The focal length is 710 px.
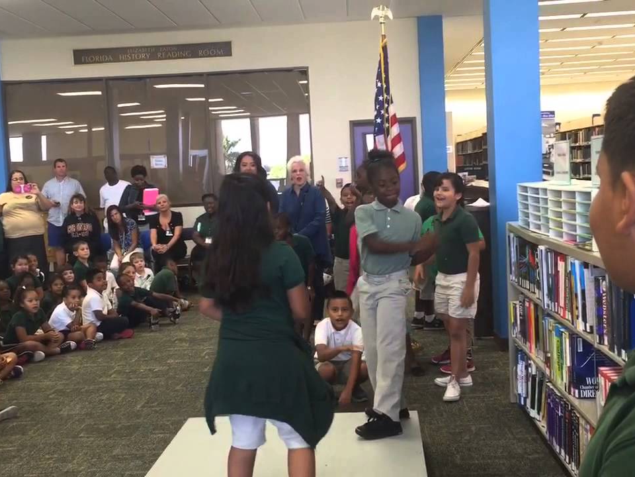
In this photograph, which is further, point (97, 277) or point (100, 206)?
point (100, 206)

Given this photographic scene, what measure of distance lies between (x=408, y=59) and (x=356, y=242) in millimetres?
5977

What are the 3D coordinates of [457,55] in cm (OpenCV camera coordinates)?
(265, -345, 1347)

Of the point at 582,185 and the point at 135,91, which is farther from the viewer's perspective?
the point at 135,91

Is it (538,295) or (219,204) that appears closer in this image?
(219,204)

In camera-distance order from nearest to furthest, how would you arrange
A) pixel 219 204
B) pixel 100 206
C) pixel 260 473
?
pixel 219 204 < pixel 260 473 < pixel 100 206

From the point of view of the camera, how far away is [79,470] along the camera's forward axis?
341cm

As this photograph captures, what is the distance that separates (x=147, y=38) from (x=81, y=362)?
5882 millimetres

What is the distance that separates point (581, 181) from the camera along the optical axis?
383 centimetres

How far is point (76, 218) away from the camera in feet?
27.0

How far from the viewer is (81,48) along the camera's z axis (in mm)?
10058

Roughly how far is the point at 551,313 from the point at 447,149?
7216 millimetres

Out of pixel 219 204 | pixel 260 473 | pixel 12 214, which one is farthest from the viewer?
pixel 12 214

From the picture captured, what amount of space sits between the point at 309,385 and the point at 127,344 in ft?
13.4

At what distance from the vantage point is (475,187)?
771 centimetres

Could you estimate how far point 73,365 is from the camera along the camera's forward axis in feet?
17.9

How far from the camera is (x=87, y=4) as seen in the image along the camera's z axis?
8.43 m

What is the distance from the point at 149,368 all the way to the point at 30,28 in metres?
6.24

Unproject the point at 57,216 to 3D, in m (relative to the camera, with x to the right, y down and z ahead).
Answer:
(-3.27, -0.28, 8.95)

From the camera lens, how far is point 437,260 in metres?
4.43

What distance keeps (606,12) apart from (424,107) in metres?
2.99

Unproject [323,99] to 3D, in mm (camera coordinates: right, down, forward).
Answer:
(79, -1946, 9993)

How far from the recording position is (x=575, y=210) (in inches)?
122
